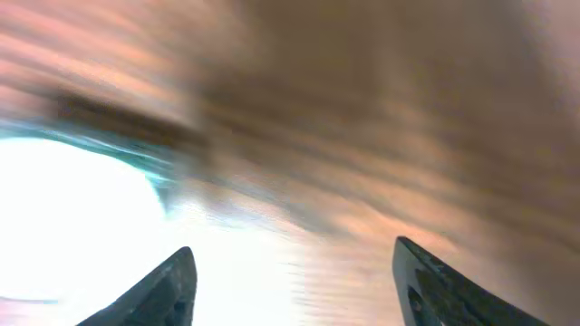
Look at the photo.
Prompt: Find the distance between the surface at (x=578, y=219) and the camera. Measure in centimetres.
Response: 17.9

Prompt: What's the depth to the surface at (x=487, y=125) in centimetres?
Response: 15.4

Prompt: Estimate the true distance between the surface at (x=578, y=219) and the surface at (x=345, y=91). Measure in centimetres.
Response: 17.2

